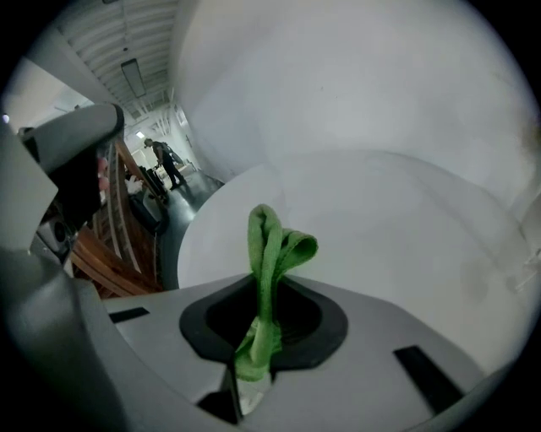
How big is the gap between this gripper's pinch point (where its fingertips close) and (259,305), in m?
0.028

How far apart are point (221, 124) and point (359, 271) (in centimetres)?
142.2

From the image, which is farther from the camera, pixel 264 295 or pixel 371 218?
pixel 371 218

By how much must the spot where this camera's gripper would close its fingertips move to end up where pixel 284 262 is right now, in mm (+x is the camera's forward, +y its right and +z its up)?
(-7, 20, 12)

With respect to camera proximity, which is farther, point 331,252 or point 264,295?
point 331,252

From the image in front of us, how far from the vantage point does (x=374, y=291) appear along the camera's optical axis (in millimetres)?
98

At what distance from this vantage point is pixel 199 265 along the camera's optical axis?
17.5cm

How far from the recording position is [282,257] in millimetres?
98

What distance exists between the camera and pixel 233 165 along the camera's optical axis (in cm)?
138.1

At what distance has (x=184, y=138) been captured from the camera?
2.684 meters

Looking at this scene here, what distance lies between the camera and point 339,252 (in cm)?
14.3

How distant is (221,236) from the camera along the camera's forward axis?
0.213 meters

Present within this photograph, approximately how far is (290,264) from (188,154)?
454.4cm

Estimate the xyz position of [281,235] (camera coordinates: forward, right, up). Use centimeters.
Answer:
(10.2, 1.0, -1.9)

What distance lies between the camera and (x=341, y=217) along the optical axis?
7.18 inches

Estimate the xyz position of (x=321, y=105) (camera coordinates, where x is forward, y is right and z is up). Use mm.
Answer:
(384, 203, 417)

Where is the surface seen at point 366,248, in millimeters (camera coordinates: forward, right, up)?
(135, 124, -46)

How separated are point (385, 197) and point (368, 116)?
327mm

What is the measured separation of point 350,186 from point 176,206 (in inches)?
105.37

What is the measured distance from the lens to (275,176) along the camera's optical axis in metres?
0.335

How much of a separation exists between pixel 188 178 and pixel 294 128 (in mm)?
3663

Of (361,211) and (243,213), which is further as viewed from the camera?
(243,213)

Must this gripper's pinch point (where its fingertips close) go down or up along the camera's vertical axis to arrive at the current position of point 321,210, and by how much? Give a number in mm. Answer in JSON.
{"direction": "up", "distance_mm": 57}

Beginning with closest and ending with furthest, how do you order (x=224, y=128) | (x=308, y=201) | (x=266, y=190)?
(x=308, y=201), (x=266, y=190), (x=224, y=128)

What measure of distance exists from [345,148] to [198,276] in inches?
23.21

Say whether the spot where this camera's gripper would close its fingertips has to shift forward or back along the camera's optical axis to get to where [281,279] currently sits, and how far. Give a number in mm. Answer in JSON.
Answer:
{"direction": "back", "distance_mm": 18}

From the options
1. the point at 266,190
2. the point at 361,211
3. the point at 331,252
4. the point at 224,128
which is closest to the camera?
the point at 331,252
